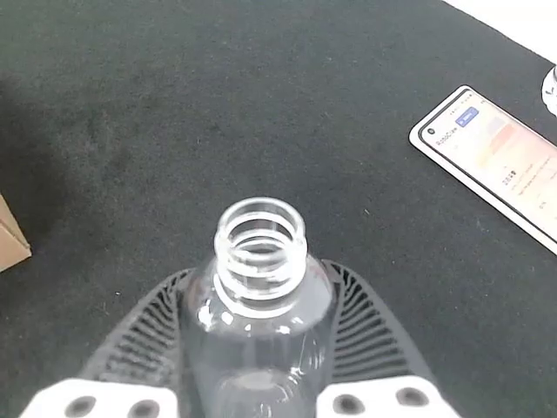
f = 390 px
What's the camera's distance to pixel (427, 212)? About 9.6 inches
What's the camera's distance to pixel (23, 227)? About 8.5 inches
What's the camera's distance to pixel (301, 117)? About 10.5 inches
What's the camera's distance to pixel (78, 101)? About 10.2 inches
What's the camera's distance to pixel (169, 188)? About 9.2 inches
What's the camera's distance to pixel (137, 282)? About 8.2 inches
